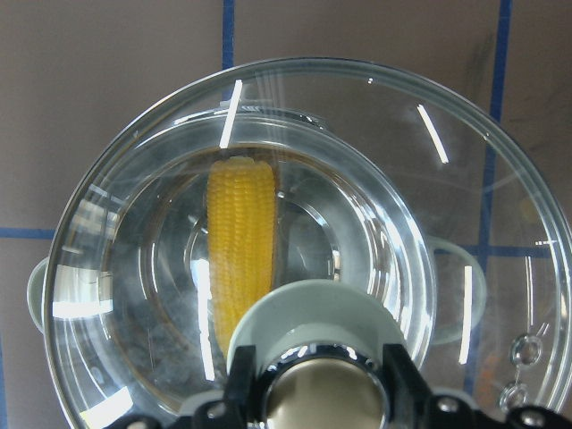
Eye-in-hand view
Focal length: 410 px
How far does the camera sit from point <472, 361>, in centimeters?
35.7
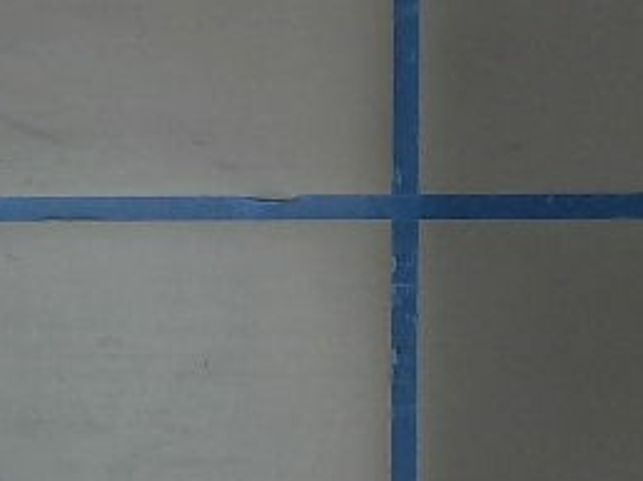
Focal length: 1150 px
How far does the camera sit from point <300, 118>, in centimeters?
45.0
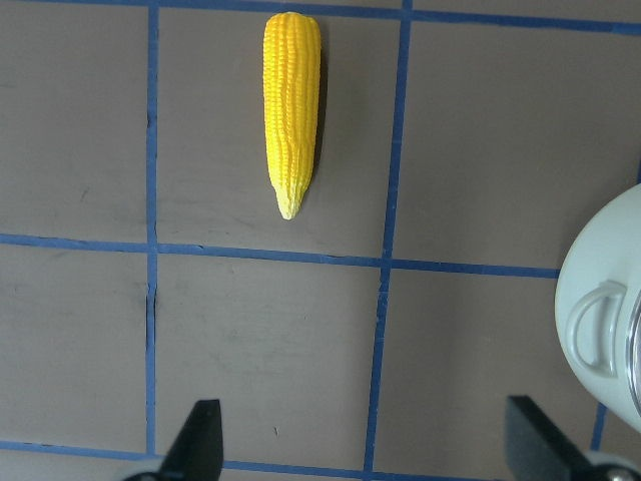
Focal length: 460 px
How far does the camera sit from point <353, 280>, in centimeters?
47.9
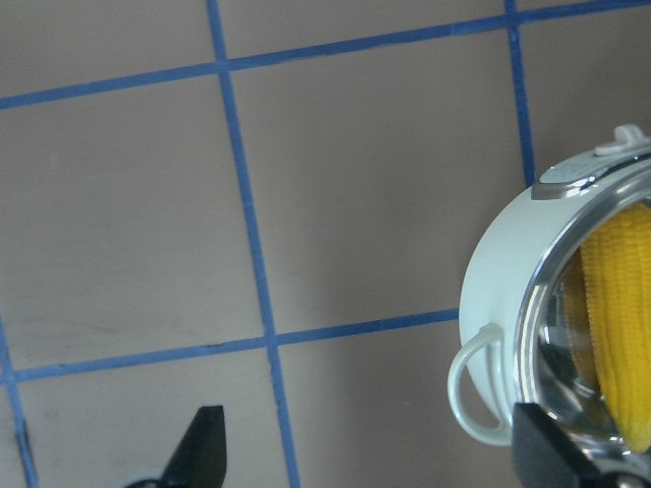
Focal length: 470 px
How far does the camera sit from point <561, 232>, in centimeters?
26.3
